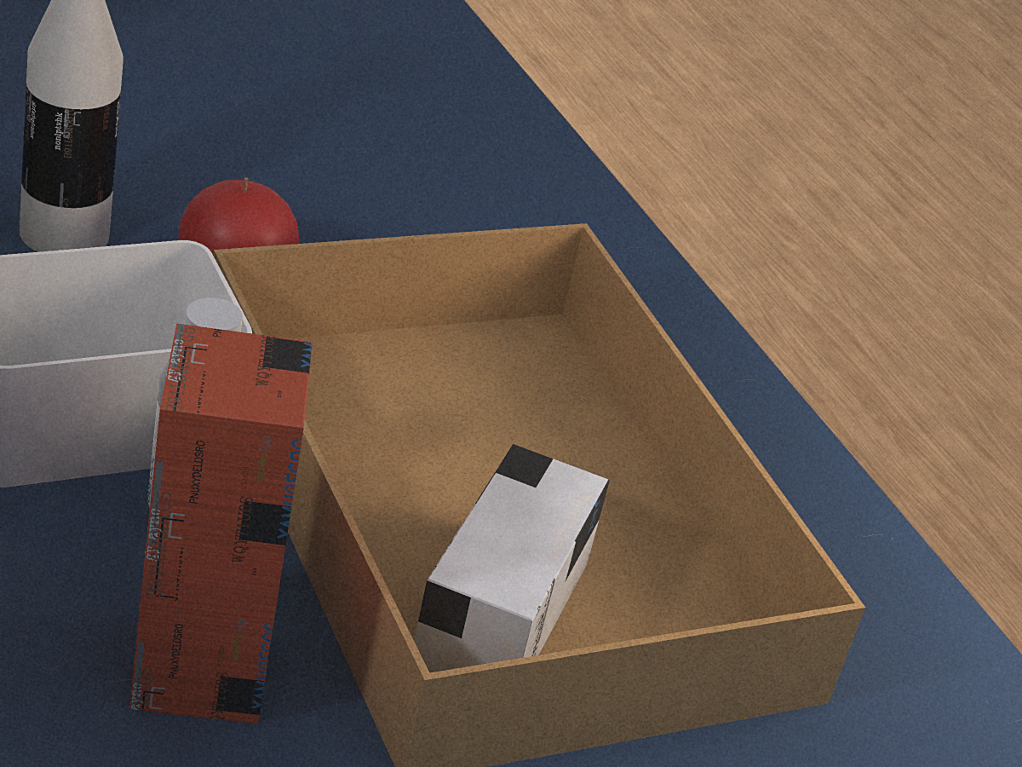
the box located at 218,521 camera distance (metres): 1.0
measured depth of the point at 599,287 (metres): 1.4
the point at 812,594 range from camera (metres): 1.2
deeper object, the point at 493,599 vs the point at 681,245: point at 681,245
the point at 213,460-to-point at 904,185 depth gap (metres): 2.0
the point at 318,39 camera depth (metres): 1.7
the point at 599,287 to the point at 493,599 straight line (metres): 0.3
